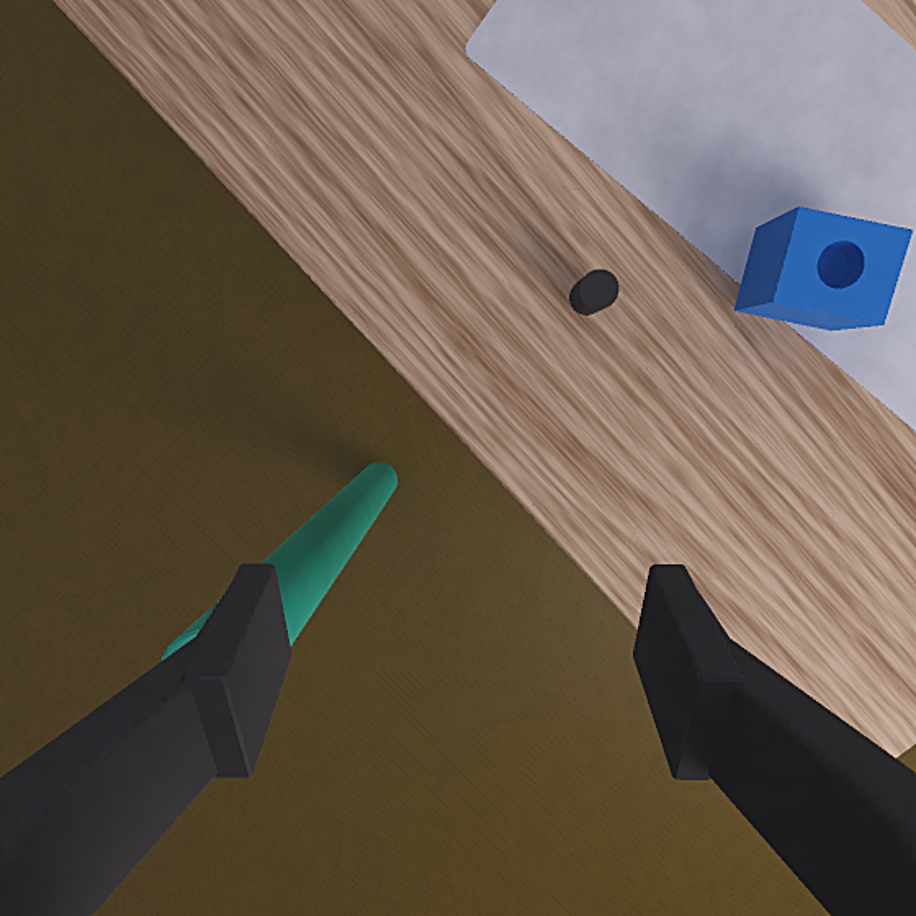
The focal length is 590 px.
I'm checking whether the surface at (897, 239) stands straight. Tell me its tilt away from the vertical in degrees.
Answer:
90
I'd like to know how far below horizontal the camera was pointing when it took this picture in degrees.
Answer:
81
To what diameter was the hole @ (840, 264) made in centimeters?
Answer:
3
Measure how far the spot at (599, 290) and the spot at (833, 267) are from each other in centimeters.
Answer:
17
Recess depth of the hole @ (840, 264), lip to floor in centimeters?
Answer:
2
